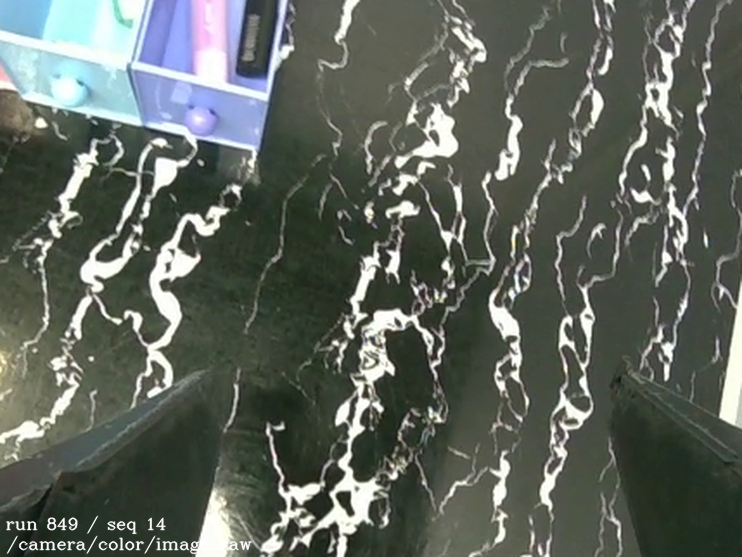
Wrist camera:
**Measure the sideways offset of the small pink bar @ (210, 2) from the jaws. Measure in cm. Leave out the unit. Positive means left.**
+13.4

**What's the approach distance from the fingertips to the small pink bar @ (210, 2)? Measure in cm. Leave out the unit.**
35.1

